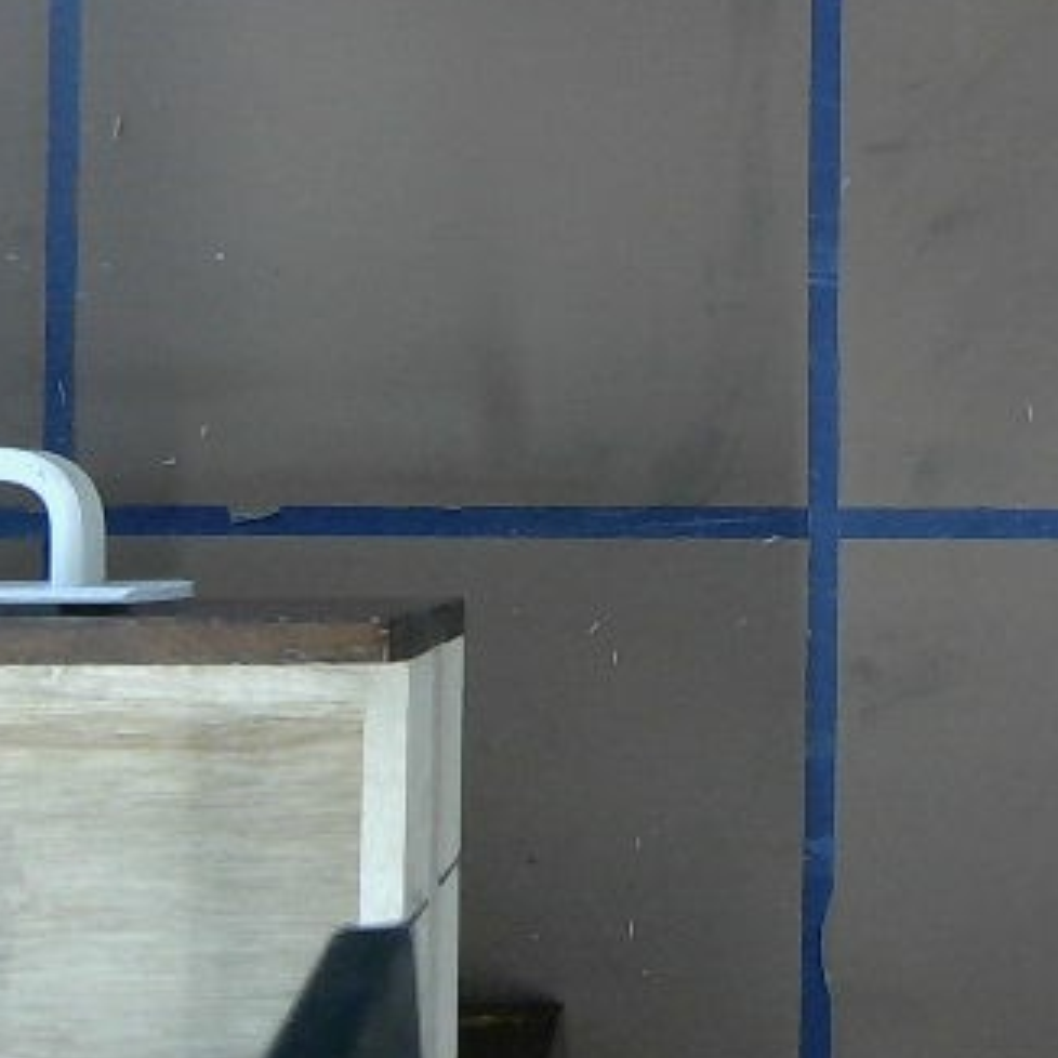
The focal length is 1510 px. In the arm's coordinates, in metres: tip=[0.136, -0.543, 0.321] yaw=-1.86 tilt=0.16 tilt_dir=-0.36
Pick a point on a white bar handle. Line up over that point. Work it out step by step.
White bar handle: pixel (66, 491)
Spot straight below the gripper: (791, 635)
Offset right in the picture: about -0.160 m
Offset up in the picture: about 0.049 m
Picture right, in the arm's axes = (cos(yaw), sin(yaw)) = (cos(-1.86), sin(-1.86)) = (-0.285, -0.958)
Picture up, in the arm's axes = (-sin(yaw), cos(yaw)) = (0.958, -0.285)
Move = offset right * picture right + offset up * picture up = -0.160 * (-0.285, -0.958) + 0.049 * (0.958, -0.285) = (0.093, 0.139) m
New position = tip + move = (0.136, -0.543) + (0.093, 0.139) = (0.229, -0.404) m
Length of the move = sqrt(0.093^2 + 0.139^2) = 0.167 m
Lined up before the move (within 0.02 m)? 0.167 >= 0.02, so no
